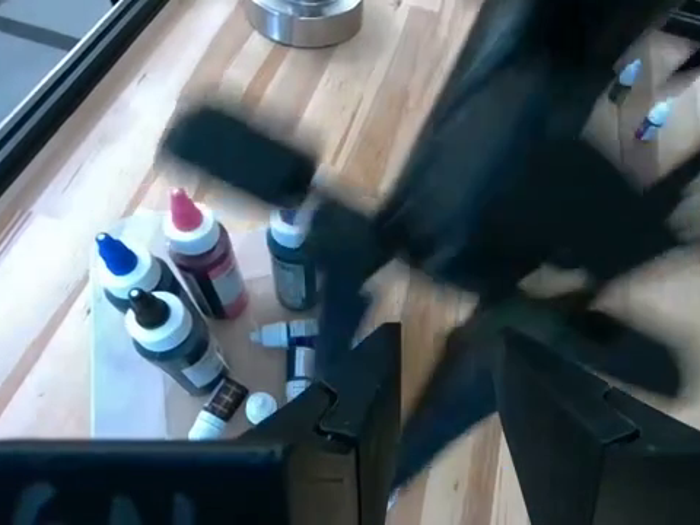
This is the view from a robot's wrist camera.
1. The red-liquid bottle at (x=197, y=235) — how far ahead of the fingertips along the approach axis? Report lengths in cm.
Approximately 14.9 cm.
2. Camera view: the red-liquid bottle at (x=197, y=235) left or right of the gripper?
For the red-liquid bottle at (x=197, y=235), it's left.
